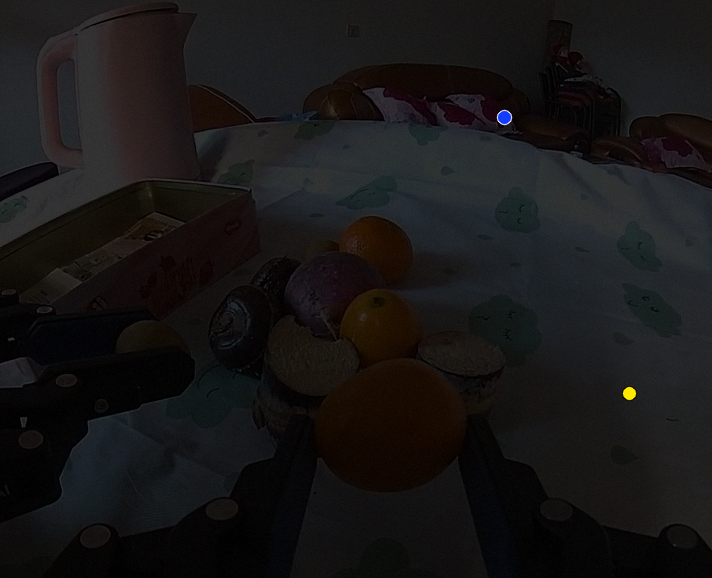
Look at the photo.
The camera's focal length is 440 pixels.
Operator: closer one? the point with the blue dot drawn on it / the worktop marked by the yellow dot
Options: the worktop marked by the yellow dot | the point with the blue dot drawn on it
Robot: the worktop marked by the yellow dot
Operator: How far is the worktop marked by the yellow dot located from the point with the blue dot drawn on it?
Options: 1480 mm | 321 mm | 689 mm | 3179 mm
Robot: 3179 mm
